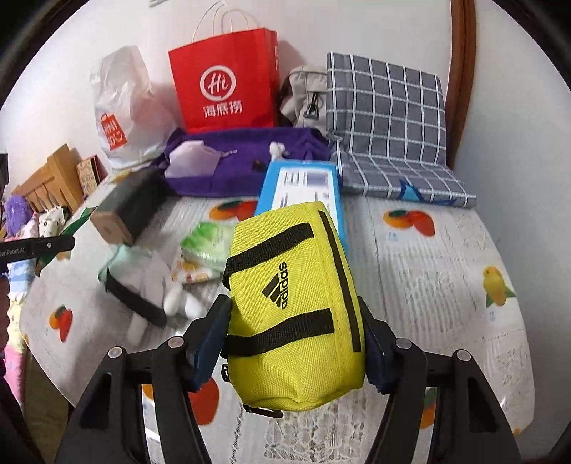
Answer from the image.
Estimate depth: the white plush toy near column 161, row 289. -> 20.9 cm
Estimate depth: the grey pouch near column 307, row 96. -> 39.9 cm
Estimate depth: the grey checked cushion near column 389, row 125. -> 35.3 cm
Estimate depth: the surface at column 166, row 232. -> 28.5 cm
